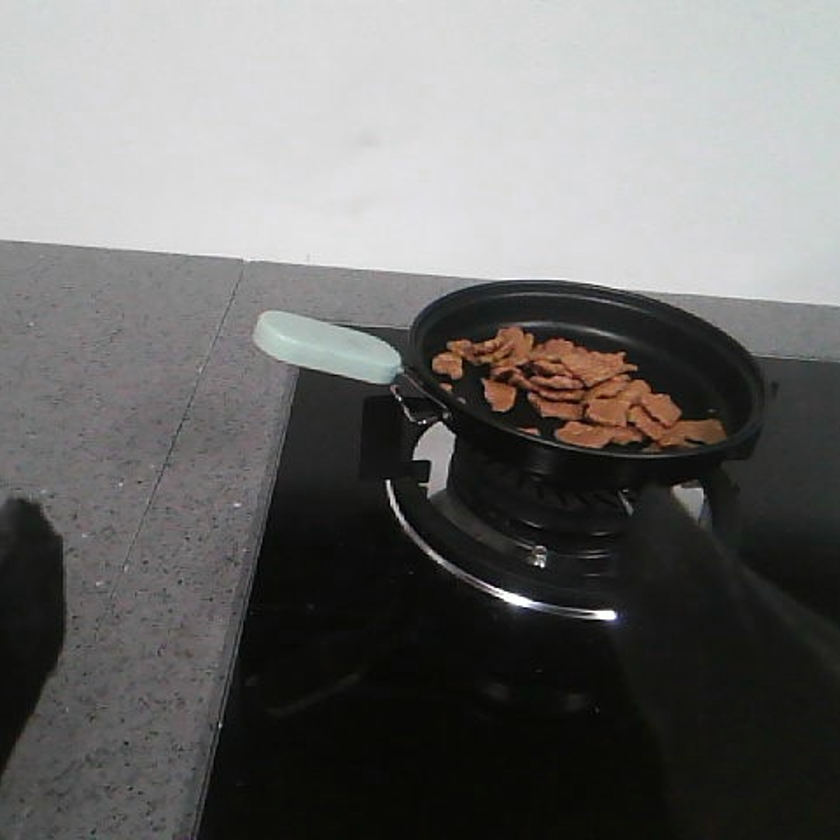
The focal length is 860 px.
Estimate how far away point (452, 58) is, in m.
0.597
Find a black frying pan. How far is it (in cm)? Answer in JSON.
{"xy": [690, 359], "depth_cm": 44.7}
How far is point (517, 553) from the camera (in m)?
0.399
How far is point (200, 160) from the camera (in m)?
0.645
